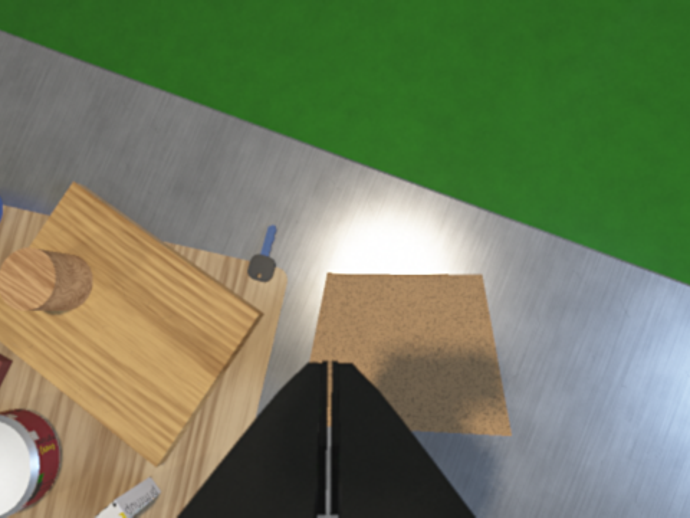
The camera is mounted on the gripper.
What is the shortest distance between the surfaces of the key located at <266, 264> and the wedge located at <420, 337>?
About 4.5 centimetres.

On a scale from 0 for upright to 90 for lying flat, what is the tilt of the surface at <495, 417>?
About 43°.

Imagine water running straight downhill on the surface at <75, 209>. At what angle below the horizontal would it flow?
About 0°.

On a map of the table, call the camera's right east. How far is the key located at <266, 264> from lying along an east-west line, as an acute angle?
About 74°.

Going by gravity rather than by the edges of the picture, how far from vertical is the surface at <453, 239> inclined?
About 90°.

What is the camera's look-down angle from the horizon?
About 81°.

